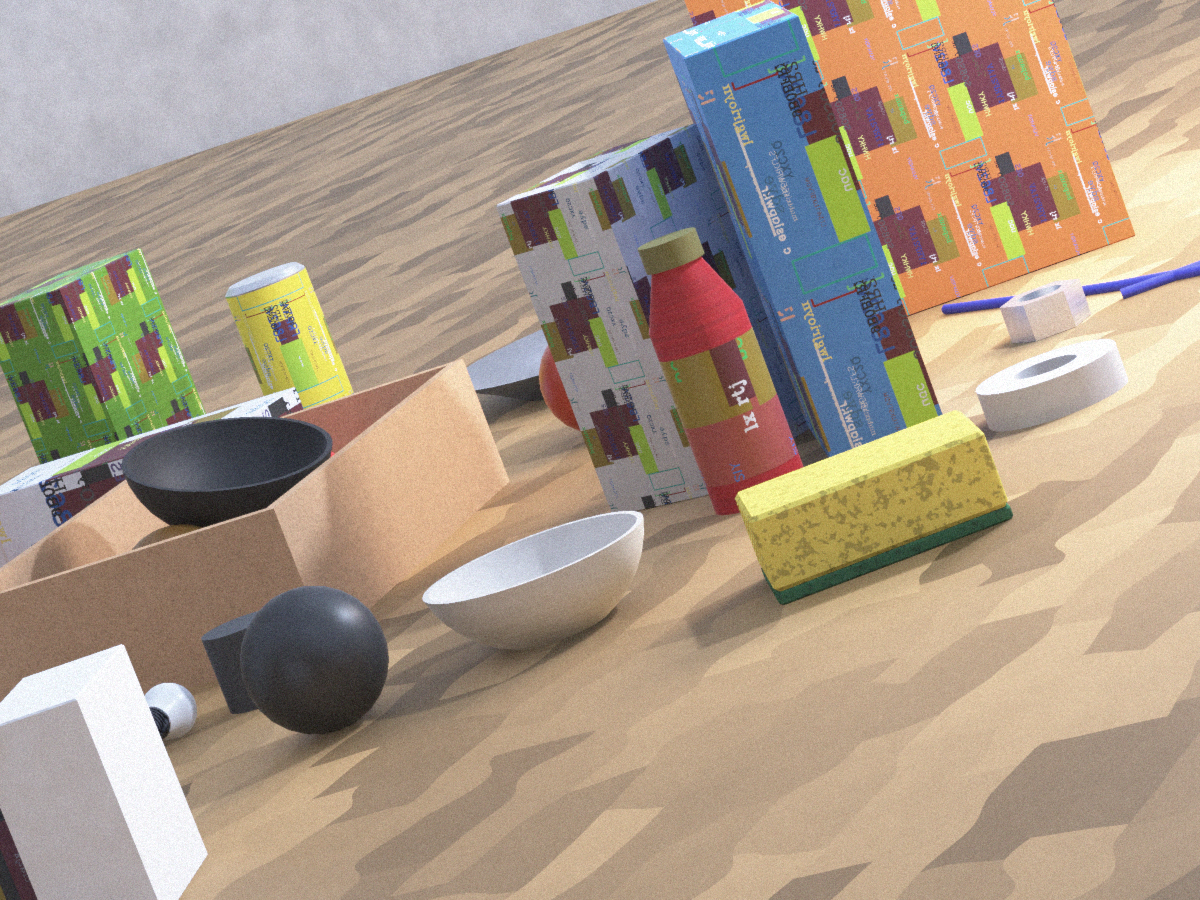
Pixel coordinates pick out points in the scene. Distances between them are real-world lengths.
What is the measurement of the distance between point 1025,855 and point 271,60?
4.837 meters

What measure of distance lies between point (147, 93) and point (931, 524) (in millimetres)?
4517

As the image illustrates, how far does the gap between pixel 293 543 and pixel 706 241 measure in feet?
0.864

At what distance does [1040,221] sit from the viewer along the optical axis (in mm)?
2347

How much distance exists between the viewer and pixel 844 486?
5.742 ft

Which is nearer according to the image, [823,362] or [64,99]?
[823,362]

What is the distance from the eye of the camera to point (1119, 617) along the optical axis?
1532 mm

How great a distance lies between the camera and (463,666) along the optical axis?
1876mm

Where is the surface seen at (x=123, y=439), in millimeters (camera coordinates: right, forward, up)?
(-296, 2540, 7)

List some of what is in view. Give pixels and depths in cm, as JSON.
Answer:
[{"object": "nut", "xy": [1045, 311], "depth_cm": 213.6}]

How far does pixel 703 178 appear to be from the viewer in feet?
6.888

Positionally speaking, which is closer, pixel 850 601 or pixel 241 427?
pixel 850 601

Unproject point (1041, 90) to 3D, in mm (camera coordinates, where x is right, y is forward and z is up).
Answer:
(252, 2332, 205)

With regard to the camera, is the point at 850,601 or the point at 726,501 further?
the point at 726,501

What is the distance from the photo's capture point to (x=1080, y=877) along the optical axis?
1.249 metres

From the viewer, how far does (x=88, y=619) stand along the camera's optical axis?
2073mm

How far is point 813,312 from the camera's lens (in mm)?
2003

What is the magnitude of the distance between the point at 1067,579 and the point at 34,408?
45.37 inches
